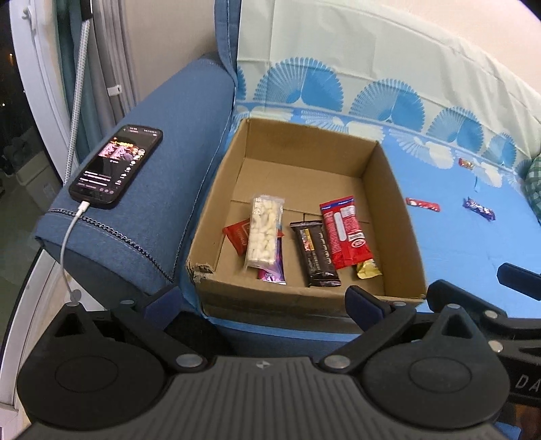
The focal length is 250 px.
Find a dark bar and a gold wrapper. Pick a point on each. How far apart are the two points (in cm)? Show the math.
Dark bar: at (316, 259), depth ≈ 36.6 cm
Gold wrapper: at (368, 270), depth ≈ 35.6 cm
Offset across the image ≈ 8.3 cm
Depth offset = 36.6 - 35.6 = 1.0 cm
Total distance = √(offset across the image² + depth offset²) = √(8.3² + 1.0²) = 8.4 cm
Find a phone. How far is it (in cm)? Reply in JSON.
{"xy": [116, 166], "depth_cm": 28.0}
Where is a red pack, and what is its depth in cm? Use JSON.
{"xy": [344, 233], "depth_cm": 39.2}
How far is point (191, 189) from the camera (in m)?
0.386
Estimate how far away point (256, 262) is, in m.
0.335
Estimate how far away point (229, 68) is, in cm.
62.0
